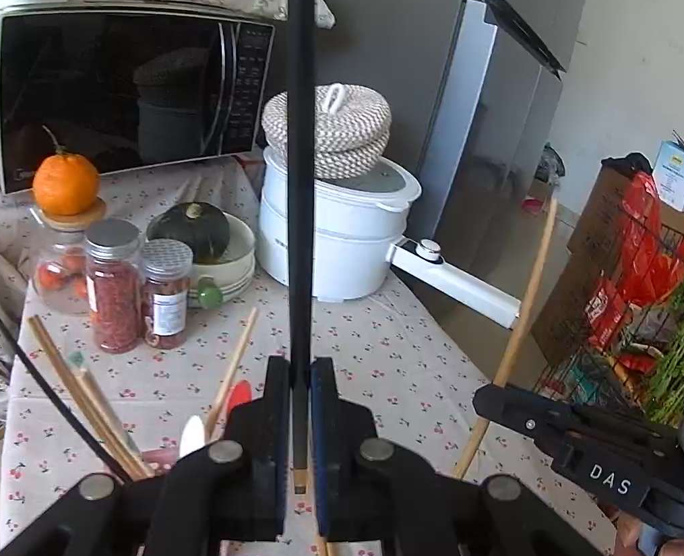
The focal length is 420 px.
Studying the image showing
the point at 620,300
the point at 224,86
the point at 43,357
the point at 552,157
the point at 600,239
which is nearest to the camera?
the point at 43,357

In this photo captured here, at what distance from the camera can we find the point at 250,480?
74mm

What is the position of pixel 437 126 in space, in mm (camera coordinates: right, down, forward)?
(170, -262, 679)

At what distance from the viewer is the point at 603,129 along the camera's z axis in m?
2.23

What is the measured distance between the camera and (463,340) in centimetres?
114.3

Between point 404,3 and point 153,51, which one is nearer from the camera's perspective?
point 153,51

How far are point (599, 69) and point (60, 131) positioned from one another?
2963mm

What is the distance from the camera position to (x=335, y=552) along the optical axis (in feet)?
1.00

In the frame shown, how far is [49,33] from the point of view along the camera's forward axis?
1.115 feet

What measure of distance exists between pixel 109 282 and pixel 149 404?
13.2cm

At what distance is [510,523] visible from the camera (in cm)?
6.0

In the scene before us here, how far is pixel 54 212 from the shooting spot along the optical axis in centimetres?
38.3

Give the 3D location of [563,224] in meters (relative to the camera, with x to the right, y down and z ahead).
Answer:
(1.538, -0.350, 2.554)

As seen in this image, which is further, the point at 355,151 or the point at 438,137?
the point at 438,137

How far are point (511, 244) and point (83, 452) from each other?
1921 mm

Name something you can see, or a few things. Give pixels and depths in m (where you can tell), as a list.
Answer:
- cherry-print tablecloth (424, 354): 0.571 m
- bamboo chopstick (517, 327)
- black chopstick (300, 145)

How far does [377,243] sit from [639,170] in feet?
2.89

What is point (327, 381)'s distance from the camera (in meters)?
0.11
